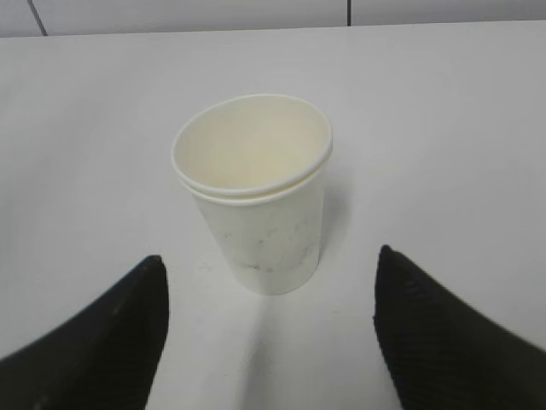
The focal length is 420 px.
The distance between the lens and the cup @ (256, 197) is 164 mm.
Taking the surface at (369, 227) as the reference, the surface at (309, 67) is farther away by 157 mm.
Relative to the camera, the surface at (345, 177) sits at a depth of 280 mm.
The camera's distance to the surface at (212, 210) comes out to 177 mm.
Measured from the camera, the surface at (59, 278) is 250 mm away.
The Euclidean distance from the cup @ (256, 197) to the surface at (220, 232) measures 37 mm.
